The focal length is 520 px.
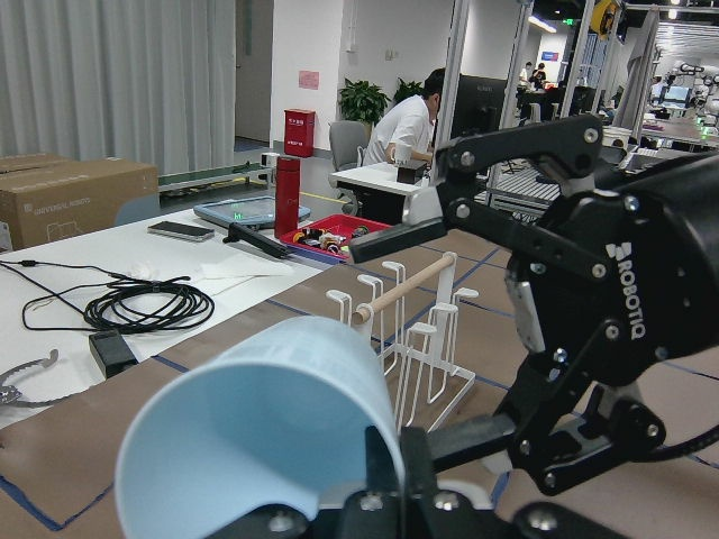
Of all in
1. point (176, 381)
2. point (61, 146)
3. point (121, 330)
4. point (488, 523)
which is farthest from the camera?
point (61, 146)

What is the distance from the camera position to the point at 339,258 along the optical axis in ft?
4.13

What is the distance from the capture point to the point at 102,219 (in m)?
2.94

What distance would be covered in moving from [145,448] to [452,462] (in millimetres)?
123

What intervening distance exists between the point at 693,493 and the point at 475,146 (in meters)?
0.58

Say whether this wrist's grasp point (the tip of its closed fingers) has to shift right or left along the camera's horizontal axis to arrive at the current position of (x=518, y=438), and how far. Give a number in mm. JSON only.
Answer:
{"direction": "right", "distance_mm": 53}

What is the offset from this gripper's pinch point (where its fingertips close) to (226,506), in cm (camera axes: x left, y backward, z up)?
(5.9, -1.8, -2.3)

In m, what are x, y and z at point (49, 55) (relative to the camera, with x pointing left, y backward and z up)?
(1.972, -3.277, 1.367)

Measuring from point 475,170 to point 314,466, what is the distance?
0.422 feet

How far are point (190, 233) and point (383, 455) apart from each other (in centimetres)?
133.7

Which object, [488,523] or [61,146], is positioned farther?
[61,146]

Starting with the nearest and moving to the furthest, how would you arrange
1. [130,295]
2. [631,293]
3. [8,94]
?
1. [631,293]
2. [130,295]
3. [8,94]

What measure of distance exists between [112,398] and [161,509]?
0.53m

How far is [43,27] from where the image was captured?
319.9cm

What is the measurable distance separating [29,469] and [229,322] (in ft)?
1.17

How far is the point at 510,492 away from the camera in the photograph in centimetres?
55.2

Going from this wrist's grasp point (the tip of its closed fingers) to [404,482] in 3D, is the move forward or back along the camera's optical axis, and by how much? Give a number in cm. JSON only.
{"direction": "back", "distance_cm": 3.4}

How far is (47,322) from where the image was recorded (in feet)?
3.02

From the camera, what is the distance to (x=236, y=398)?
197mm

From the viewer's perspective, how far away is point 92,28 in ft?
11.34

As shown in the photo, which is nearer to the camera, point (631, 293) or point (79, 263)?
point (631, 293)

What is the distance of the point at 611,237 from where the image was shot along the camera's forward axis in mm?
206

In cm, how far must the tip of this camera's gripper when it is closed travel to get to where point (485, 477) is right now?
45.5

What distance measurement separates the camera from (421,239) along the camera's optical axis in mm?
199

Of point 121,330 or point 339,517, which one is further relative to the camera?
point 121,330

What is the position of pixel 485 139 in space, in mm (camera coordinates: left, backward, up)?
(-46, -193, 49)

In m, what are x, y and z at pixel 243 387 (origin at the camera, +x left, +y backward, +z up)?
(0.046, -0.200, -0.045)
